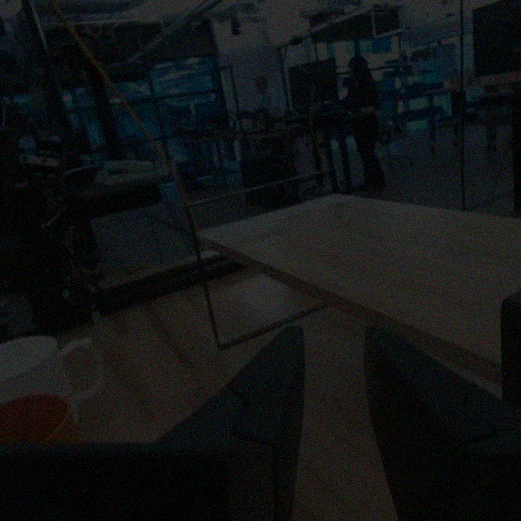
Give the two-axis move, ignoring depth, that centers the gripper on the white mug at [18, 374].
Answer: To center the white mug at [18, 374] on the tool axis, the gripper moves 247mm to the left and 170mm down.
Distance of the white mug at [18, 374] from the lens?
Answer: The depth at the white mug at [18, 374] is 396mm.
